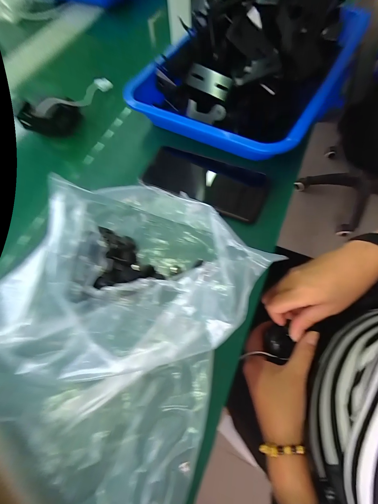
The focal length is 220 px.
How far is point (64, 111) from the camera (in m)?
0.365
